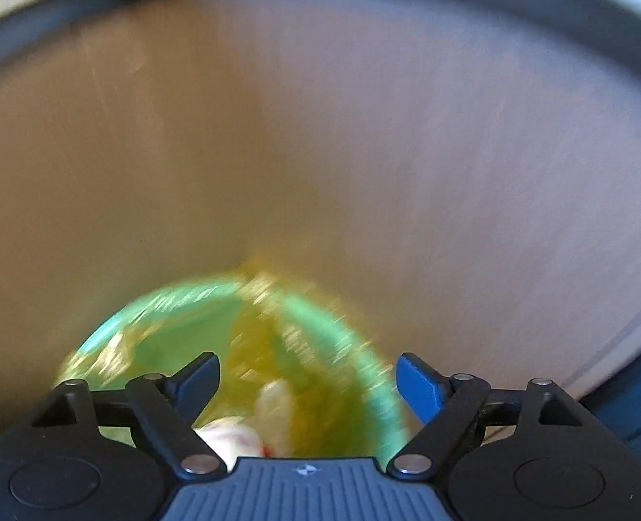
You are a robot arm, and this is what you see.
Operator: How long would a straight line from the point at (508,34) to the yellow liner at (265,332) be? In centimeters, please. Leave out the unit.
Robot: 28.5
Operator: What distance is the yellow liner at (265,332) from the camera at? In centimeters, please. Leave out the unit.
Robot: 31.3
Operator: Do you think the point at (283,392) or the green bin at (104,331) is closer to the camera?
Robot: green bin at (104,331)
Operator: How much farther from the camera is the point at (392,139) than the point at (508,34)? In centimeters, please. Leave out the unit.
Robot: 6.8
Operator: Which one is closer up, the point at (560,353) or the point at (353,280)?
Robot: point at (560,353)
